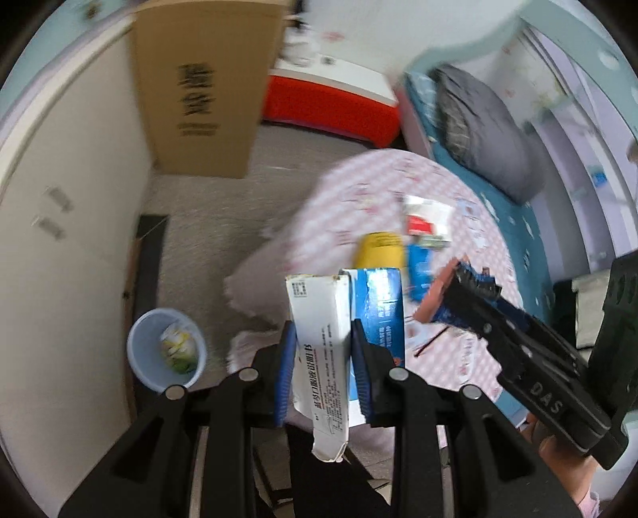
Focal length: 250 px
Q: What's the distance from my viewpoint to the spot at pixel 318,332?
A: 4.5 inches
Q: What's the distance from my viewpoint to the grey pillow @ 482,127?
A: 33.2 inches
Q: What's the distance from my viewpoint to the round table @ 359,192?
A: 14.4 inches
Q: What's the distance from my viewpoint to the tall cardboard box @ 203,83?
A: 21.0 inches
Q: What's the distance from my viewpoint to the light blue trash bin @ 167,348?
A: 28.9 inches
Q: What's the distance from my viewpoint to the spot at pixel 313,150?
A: 49.2 inches
